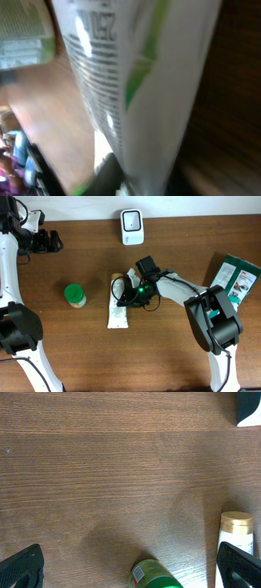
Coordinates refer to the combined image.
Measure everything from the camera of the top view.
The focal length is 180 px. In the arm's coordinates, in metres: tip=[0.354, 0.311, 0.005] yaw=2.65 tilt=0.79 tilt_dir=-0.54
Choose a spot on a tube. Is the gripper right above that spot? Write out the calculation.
Tube: at (147, 82)
Spot straight below the gripper: (157, 149)
Gap right in the picture ≈ 0.013 m (as if seen from straight overhead; perspective puts the point's pixel left of the landing spot)
Gap up in the picture ≈ 0.050 m
Picture right, in the arm's axes = (cos(yaw), sin(yaw)) = (cos(2.65), sin(2.65)) = (-0.882, 0.472)
Picture up, in the arm's axes = (-sin(yaw), cos(yaw)) = (-0.472, -0.882)
Move = gap right × picture right + gap up × picture up = 0.013 × (-0.882, 0.472) + 0.050 × (-0.472, -0.882) = (-0.035, -0.038) m
New position = tip + move = (0.354, 0.311) + (-0.035, -0.038) = (0.319, 0.273) m
Distance to move = √((-0.035)² + (-0.038)²) = 0.052 m
Lined up (within 0.02 m)? 0.052 ≥ 0.02, so no
